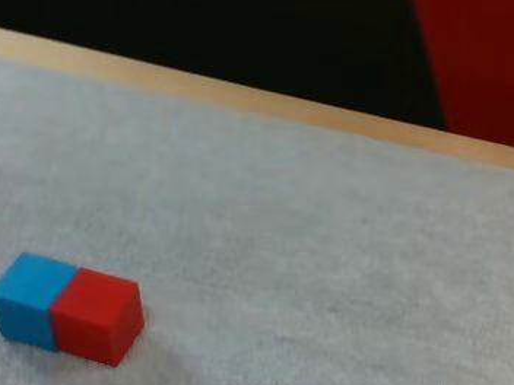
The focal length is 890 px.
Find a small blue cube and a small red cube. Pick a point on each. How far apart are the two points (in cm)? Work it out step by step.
Small blue cube: pixel (24, 293), depth ~ 52.3 cm
Small red cube: pixel (98, 320), depth ~ 51.1 cm
Gap across the image ~ 4.9 cm
Depth gap = 52.3 - 51.1 = 1.2 cm
Straight-line distance = sqrt(gap across the image**2 + depth gap**2) = sqrt(4.9**2 + 1.2**2) = 5.0 cm
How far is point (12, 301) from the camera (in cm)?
52.1
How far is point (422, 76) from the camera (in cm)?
100.2
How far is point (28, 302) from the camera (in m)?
0.519
